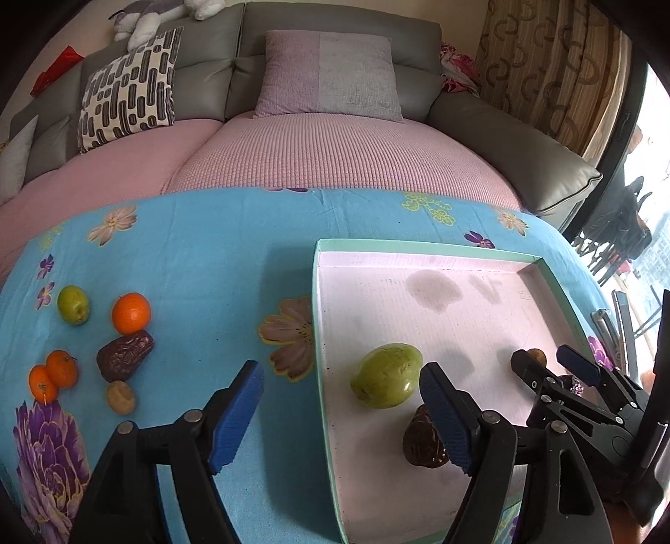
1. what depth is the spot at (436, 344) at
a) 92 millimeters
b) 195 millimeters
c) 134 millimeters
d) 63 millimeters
b) 195 millimeters
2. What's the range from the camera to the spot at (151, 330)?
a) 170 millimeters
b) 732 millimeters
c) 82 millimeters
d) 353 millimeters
a) 170 millimeters
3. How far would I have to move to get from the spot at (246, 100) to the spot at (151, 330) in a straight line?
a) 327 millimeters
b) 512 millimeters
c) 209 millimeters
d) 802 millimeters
d) 802 millimeters
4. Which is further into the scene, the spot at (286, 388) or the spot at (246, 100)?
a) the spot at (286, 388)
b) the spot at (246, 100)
b) the spot at (246, 100)
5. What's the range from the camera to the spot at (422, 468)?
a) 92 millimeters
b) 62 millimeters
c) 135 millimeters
c) 135 millimeters
